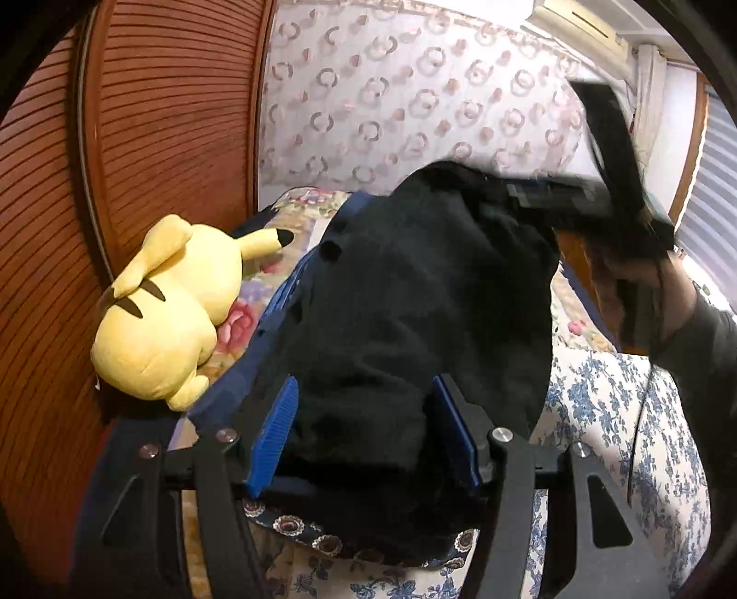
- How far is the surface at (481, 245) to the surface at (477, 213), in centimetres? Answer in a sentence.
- In the real scene, the surface at (481, 245) and the surface at (477, 213) are separated by 3.5cm, point to point.
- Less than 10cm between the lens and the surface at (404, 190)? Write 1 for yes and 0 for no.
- 0
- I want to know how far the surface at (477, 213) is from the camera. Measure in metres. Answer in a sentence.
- The estimated depth of the surface at (477, 213) from the camera is 0.193m.
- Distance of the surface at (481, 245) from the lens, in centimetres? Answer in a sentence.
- The depth of the surface at (481, 245) is 17.5cm.
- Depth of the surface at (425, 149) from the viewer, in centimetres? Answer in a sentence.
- The distance from the camera to the surface at (425, 149) is 164.1cm.
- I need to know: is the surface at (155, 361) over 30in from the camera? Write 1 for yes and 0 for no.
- 0
